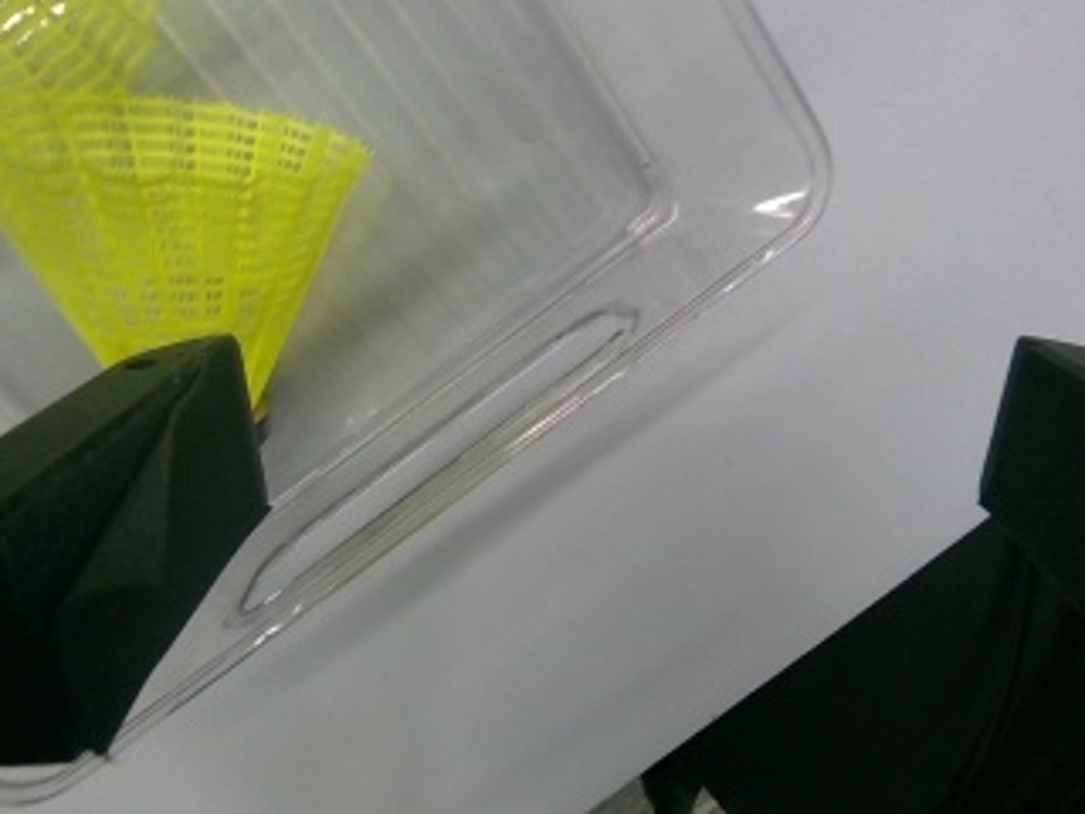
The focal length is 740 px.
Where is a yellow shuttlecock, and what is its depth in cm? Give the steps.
Pixel: (164, 201)
Edge pixels: (100, 357), (163, 100)
Size in the image = √((163 - 100)² + (357 - 100)²) = 265 px
Actual size ≈ 5.3 cm
Distance = focal length · actual size / size in the image = 740 · 5.3 / 265 = 14.8 cm
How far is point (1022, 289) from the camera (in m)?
0.21
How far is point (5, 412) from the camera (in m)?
0.16
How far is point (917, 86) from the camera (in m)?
0.19
